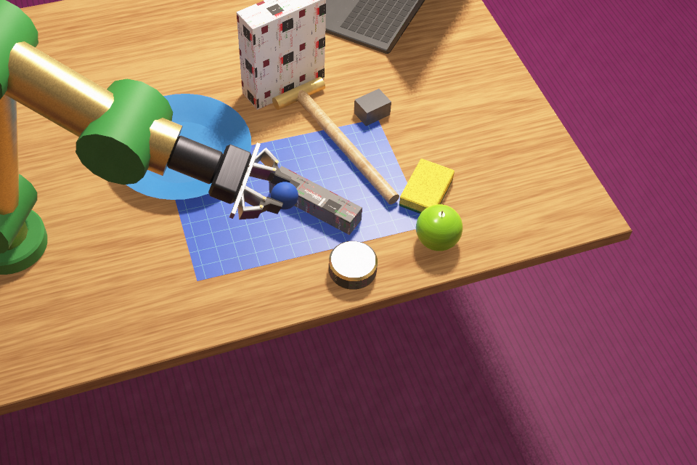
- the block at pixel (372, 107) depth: 1.87 m
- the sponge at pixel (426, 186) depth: 1.77 m
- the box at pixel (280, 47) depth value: 1.82 m
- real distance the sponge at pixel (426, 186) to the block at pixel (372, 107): 0.21 m
